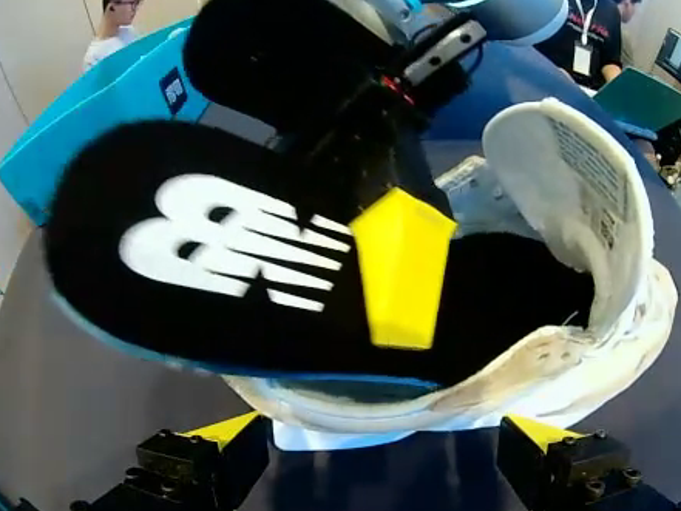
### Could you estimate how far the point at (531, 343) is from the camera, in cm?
approx. 8.0 centimeters

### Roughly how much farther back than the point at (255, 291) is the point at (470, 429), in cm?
approx. 9.5 centimeters

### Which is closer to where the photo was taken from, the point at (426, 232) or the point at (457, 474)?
the point at (426, 232)

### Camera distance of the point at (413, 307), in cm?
approx. 8.2 centimeters

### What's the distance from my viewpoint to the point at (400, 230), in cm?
approx. 8.2 centimeters

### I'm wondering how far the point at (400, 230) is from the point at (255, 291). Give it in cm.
approx. 3.9 centimeters

